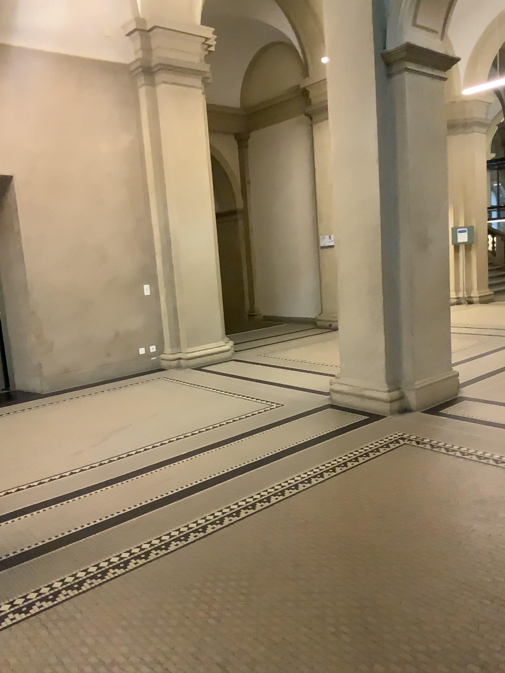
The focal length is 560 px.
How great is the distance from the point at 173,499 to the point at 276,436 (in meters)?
1.34

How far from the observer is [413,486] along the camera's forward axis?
356 centimetres

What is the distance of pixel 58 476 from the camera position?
165 inches

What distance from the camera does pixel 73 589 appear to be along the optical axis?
8.90 ft

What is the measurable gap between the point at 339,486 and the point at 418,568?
1019 mm

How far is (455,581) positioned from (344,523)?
28.7 inches

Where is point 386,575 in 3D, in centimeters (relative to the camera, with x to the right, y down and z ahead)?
(63, 116, 262)

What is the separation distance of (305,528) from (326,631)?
87 cm

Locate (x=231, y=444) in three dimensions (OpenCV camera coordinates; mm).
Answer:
(-166, 962, 4664)

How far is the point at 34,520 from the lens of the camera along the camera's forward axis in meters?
3.46

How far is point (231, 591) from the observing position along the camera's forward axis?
259 centimetres

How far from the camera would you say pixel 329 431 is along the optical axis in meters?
4.75

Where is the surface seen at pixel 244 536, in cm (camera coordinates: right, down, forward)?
(-4, 115, 310)

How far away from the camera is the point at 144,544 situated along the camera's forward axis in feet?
10.2

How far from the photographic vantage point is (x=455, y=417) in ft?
15.5

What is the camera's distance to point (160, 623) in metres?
2.40
